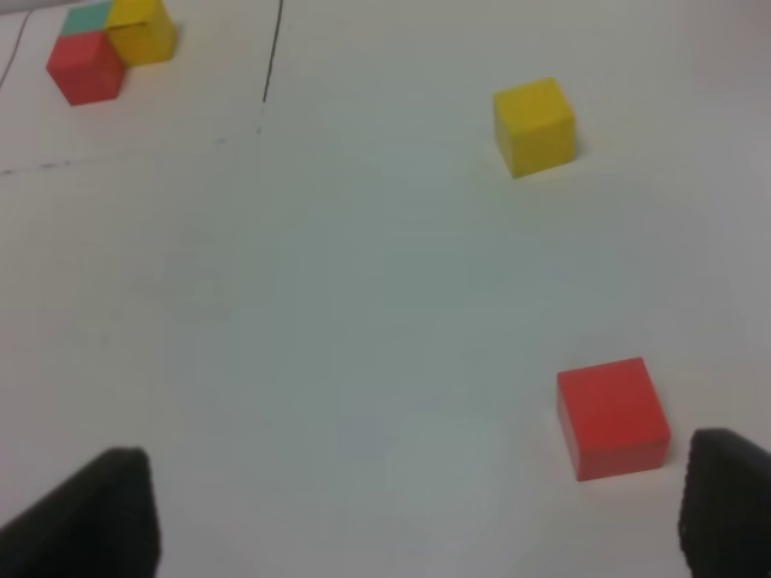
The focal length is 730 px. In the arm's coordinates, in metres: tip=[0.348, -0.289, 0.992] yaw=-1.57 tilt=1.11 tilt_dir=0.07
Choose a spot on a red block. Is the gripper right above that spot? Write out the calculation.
Red block: pixel (608, 406)
Going straight down, the gripper lands: below the image
Gap right in the image ≈ 0.074 m
Gap up in the image ≈ 0.107 m
Image right, in the arm's axes = (cos(yaw), sin(yaw)) = (cos(-1.57), sin(-1.57)) = (0.001, -1.000)
Image up, in the arm's axes = (-sin(yaw), cos(yaw)) = (1.000, 0.001)
Move = gap right · image right + gap up · image up = 0.074 · (0.001, -1.000) + 0.107 · (1.000, 0.001) = (0.107, -0.074) m
New position = tip + move = (0.348, -0.289) + (0.107, -0.074) = (0.455, -0.363) m
Length of the move = √(0.107² + (-0.074)²) = 0.130 m
Lined up (within 0.02 m)? 0.130 ≥ 0.02, so no
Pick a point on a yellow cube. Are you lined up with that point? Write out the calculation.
Yellow cube: pixel (534, 113)
Going straight down, the gripper lands: below the image
Gap right in the image ≈ 0.069 m
Gap up in the image ≈ 0.289 m
Image right, in the arm's axes = (cos(yaw), sin(yaw)) = (cos(-1.57), sin(-1.57)) = (0.001, -1.000)
Image up, in the arm's axes = (-sin(yaw), cos(yaw)) = (1.000, 0.001)
Move = gap right · image right + gap up · image up = 0.069 · (0.001, -1.000) + 0.289 · (1.000, 0.001) = (0.289, -0.069) m
New position = tip + move = (0.348, -0.289) + (0.289, -0.069) = (0.637, -0.358) m
Length of the move = √(0.289² + (-0.069)²) = 0.297 m
Lined up (within 0.02 m)? 0.297 ≥ 0.02, so no
